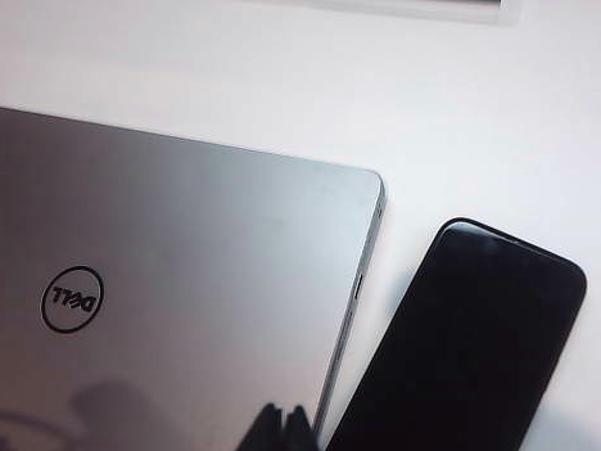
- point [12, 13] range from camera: 19.6 inches.
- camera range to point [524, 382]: 11.0 inches.
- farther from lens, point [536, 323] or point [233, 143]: Point [233, 143].
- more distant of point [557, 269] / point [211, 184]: Point [211, 184].
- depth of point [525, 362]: 11.1 inches.
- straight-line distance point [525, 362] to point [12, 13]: 18.8 inches.
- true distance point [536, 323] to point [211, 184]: 7.9 inches.
